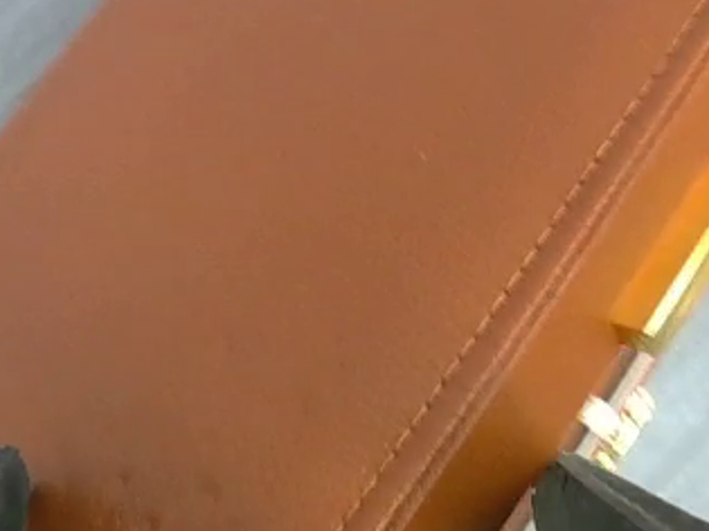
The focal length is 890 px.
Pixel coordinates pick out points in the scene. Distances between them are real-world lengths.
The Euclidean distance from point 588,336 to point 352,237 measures 0.04 meters.
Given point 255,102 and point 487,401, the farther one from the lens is point 255,102.
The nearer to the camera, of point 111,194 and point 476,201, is point 476,201.
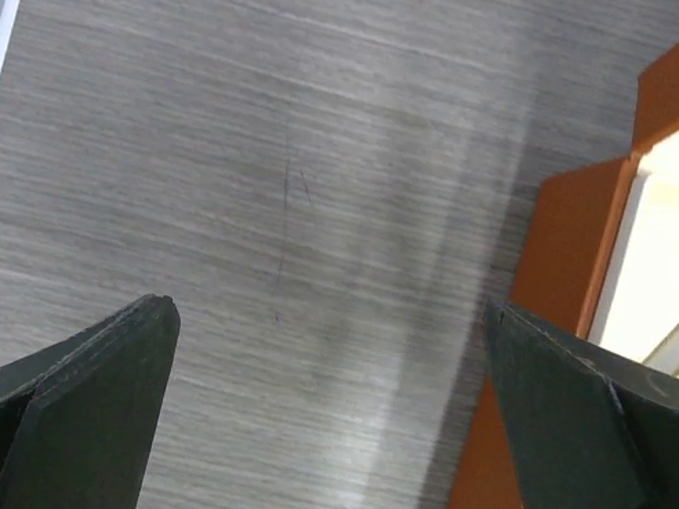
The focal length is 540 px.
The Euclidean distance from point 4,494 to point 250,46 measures 0.18 meters.
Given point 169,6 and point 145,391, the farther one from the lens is point 169,6.
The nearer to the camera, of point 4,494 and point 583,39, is point 4,494.
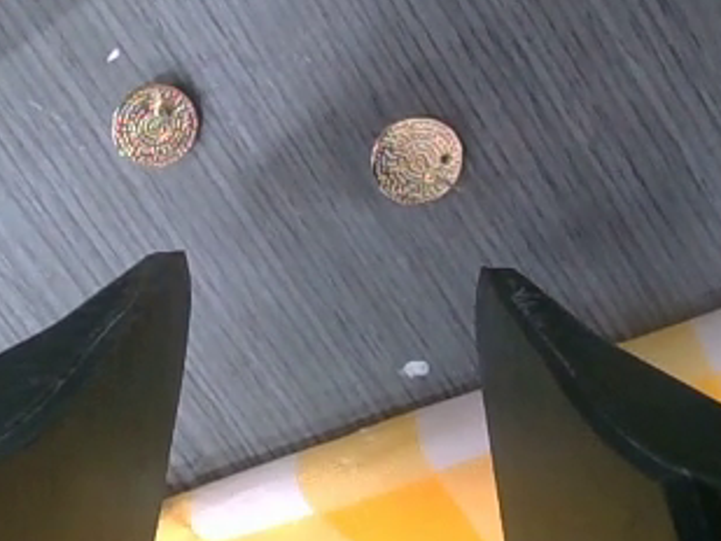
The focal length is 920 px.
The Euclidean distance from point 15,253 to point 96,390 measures 0.10 meters.
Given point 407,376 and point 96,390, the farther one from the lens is point 407,376.
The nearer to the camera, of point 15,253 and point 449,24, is point 449,24.
